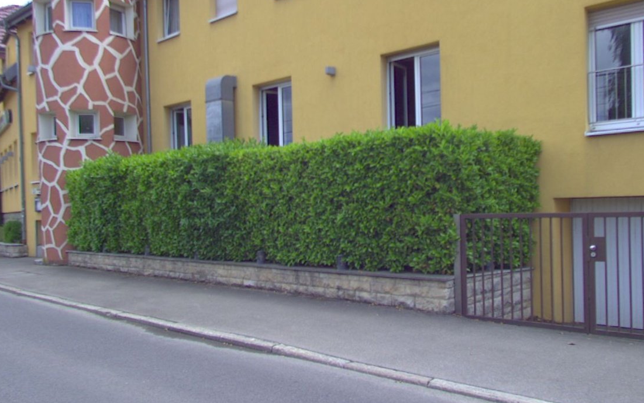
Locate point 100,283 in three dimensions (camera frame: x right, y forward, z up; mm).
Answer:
(-4887, 12722, -1743)

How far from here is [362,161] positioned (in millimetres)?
8798

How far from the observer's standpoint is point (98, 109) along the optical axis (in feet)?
52.7

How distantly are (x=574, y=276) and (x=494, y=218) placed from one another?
3.09 meters

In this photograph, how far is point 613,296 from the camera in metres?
9.44

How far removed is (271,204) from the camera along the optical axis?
400 inches

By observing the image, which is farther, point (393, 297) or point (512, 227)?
point (512, 227)

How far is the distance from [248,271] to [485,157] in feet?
15.5

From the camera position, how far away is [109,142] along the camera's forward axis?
53.2 ft

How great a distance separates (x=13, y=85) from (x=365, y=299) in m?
17.1

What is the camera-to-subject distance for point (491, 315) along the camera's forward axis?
8.57m

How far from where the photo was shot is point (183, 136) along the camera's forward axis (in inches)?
684

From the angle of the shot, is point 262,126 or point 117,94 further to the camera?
point 117,94

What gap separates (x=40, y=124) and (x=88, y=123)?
6.74ft

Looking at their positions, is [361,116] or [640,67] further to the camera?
[361,116]

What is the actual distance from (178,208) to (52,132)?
697cm

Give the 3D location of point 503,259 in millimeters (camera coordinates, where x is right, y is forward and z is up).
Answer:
(2770, 8959, -858)

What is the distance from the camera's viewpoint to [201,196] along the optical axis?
447 inches

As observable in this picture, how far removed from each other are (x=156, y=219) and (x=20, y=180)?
33.3 ft

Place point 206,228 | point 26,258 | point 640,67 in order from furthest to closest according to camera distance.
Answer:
1. point 26,258
2. point 206,228
3. point 640,67

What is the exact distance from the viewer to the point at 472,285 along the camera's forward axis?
808 cm

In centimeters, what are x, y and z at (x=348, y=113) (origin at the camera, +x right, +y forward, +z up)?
(55, 1232, 179)

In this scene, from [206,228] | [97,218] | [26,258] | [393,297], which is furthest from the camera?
[26,258]
